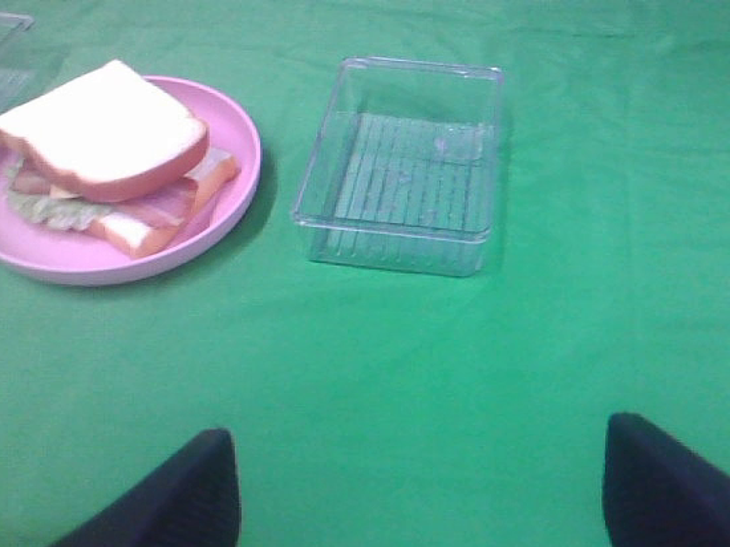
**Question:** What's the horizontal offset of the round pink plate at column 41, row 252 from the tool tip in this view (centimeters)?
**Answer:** Around 24.6 cm left.

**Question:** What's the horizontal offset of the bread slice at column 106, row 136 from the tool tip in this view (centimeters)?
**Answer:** Around 20.3 cm left.

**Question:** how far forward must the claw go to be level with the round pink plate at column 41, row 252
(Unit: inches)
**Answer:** Around 13.4 in forward.

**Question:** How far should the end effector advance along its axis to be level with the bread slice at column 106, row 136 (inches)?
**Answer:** Around 14.7 in to go.

